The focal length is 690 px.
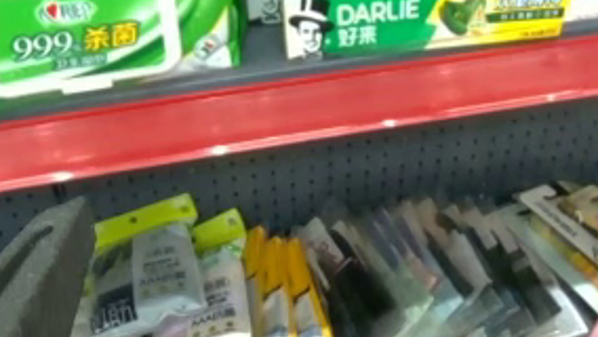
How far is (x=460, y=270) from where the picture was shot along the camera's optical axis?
78.6 cm

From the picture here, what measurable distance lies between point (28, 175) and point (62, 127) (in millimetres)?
36

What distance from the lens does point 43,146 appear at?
411 millimetres

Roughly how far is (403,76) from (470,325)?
1.320ft

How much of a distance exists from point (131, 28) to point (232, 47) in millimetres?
66

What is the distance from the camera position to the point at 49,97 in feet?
1.34

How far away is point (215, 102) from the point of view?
0.42m

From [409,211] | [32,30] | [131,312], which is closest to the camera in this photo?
[32,30]

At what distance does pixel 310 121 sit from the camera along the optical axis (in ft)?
1.43

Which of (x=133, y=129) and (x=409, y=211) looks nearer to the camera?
(x=133, y=129)

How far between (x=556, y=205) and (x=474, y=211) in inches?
4.71

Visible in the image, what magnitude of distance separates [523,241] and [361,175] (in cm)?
21.7

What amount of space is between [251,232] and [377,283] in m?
0.17

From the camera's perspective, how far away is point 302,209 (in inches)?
34.77

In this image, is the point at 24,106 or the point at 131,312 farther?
the point at 131,312

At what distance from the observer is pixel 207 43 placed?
16.49 inches

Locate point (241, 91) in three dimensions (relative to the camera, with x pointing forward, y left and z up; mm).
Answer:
(424, 33, 45)

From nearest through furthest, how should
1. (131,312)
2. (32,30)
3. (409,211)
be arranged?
(32,30) < (131,312) < (409,211)

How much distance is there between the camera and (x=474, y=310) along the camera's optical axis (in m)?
0.75

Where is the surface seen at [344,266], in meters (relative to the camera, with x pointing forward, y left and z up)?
(0.789, -0.055, -0.114)

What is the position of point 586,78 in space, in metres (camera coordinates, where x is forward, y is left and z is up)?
(0.468, -0.194, 0.059)

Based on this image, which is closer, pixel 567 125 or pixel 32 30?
pixel 32 30

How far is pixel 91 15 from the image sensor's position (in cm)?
38.1
